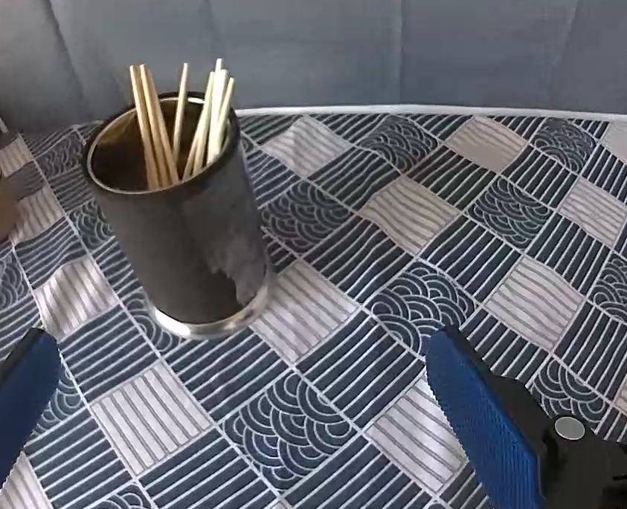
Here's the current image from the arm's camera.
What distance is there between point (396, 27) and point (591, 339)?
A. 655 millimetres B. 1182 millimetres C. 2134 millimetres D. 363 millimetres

D

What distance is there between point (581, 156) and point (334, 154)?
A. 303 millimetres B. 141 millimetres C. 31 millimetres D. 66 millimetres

A

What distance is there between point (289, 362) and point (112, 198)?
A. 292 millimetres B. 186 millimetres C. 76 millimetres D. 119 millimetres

B

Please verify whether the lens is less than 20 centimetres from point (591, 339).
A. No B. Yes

A

